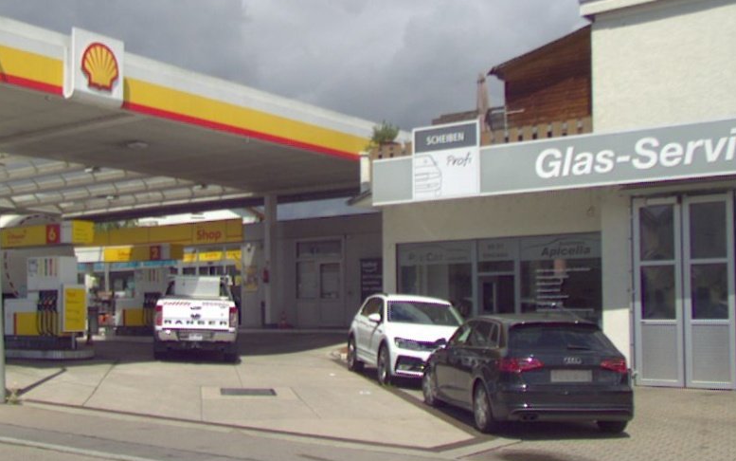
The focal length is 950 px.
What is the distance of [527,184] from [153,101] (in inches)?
289

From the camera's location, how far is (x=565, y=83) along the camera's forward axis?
2023 cm

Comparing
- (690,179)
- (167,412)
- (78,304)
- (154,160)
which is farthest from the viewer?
(154,160)

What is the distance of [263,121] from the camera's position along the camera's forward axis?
21.1m

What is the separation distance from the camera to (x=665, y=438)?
1151 cm

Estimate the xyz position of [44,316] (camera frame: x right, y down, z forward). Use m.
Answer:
(-6.99, 1.79, 19.67)

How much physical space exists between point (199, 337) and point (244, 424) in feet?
25.0

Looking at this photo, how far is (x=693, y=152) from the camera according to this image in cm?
1741

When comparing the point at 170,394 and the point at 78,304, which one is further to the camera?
the point at 78,304

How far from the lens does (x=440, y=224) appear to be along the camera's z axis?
22.0 m

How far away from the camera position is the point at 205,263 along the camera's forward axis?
110ft

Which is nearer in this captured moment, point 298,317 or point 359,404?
point 359,404

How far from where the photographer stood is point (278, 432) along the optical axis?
11.7m

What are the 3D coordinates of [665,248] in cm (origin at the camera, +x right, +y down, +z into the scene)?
(628, 40, 2177)

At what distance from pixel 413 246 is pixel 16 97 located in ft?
31.9

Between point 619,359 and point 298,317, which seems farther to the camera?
point 298,317

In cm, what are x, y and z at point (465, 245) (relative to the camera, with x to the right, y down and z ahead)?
(208, 33, 2171)

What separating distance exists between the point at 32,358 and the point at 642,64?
13.4m

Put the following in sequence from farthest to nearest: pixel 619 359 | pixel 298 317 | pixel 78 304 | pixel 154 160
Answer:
pixel 298 317
pixel 154 160
pixel 78 304
pixel 619 359

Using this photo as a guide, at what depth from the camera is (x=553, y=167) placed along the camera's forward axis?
18.6 m

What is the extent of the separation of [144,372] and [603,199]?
950 cm

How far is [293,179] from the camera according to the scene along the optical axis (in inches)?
1111

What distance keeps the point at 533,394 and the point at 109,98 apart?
31.4 feet
